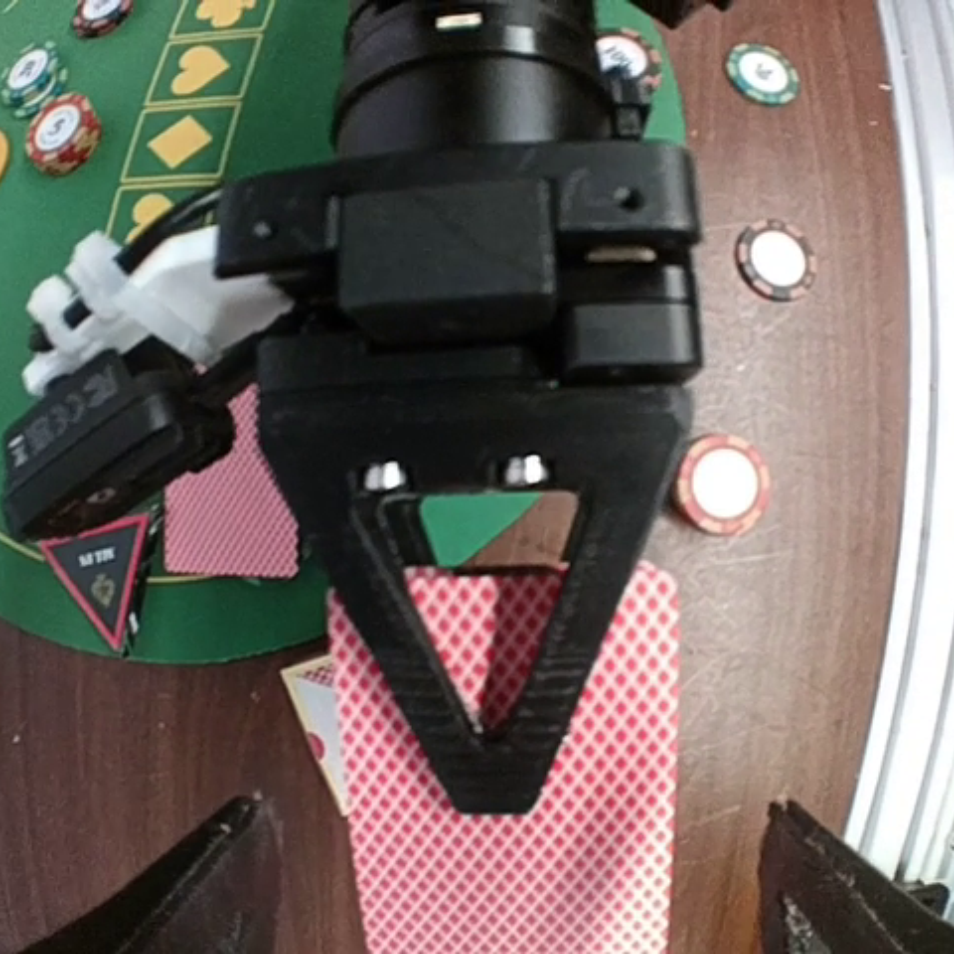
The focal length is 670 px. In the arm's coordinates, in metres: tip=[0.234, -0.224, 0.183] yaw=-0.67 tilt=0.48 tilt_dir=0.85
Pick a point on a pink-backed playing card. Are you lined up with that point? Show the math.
Pink-backed playing card: at (573, 875)
Going straight down, the gripper lands at: (513, 802)
Error right in the image ≈ 0.012 m
Error up in the image ≈ -0.018 m
Image right, in the arm's axes = (cos(yaw), sin(yaw)) = (cos(-0.67), sin(-0.67)) = (0.784, -0.621)
Image up, in the arm's axes = (-sin(yaw), cos(yaw)) = (0.621, 0.784)
Move = error right × image right + error up × image up = 0.012 × (0.784, -0.621) + (-0.018) × (0.621, 0.784) = (-0.002, -0.022) m
New position = tip + move = (0.234, -0.224) + (-0.002, -0.022) = (0.232, -0.246) m
Length of the move = √((-0.002)² + (-0.022)²) = 0.022 m
Lined up (within 0.02 m)? 0.022 ≥ 0.02, so no
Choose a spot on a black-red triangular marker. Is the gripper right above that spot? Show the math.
Black-red triangular marker: at (96, 565)
Going straight down, the gripper lands at: (513, 802)
Error right in the image ≈ -0.174 m
Error up in the image ≈ 0.033 m
Image right, in the arm's axes = (cos(yaw), sin(yaw)) = (cos(-0.67), sin(-0.67)) = (0.784, -0.621)
Image up, in the arm's axes = (-sin(yaw), cos(yaw)) = (0.621, 0.784)
Move = error right × image right + error up × image up = -0.174 × (0.784, -0.621) + 0.033 × (0.621, 0.784) = (-0.116, 0.134) m
New position = tip + move = (0.234, -0.224) + (-0.116, 0.134) = (0.118, -0.090) m
Length of the move = √((-0.116)² + 0.134²) = 0.177 m
Lined up (within 0.02 m)? 0.177 ≥ 0.02, so no
